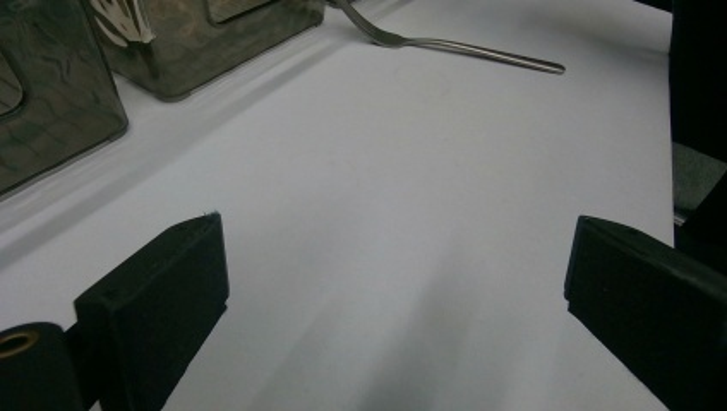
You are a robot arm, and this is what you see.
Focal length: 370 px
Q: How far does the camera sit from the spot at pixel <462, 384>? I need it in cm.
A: approximately 13.5 centimeters
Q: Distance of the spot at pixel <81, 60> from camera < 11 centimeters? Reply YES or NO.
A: NO
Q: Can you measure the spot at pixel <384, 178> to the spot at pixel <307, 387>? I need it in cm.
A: approximately 10.7 centimeters
